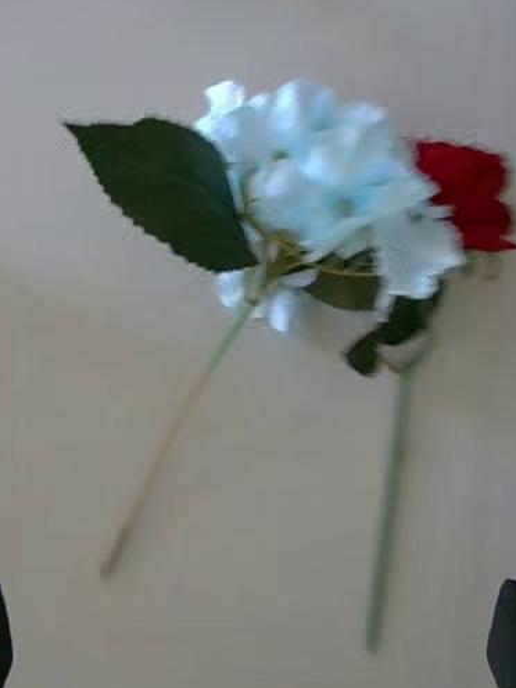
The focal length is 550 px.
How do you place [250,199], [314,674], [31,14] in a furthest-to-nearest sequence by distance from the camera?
[314,674]
[31,14]
[250,199]

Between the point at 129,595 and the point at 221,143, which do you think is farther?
the point at 129,595

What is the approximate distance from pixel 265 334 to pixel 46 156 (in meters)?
0.17

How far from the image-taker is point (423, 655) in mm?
391

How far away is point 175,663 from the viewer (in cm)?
36.1

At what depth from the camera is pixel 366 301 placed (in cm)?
34.8

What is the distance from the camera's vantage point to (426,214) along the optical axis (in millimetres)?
265

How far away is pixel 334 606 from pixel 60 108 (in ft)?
1.21

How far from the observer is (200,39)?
0.33 metres

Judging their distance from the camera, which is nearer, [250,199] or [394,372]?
[250,199]

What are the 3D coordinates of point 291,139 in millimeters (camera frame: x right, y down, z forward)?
(16, -94, 247)

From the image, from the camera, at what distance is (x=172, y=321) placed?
34.1 centimetres

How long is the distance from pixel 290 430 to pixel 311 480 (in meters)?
0.04

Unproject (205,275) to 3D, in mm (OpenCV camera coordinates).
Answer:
(-33, -43, 342)

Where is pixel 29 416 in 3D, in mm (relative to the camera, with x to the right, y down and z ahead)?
(-139, 44, 331)

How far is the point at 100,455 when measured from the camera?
13.41 inches

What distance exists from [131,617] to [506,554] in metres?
0.27

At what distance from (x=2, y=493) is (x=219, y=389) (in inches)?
5.81

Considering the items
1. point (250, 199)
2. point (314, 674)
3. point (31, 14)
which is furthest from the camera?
point (314, 674)

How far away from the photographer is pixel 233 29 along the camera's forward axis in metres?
0.33

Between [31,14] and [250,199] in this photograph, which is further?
[31,14]

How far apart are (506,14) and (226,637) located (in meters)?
0.46

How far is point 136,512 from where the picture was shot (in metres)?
0.35
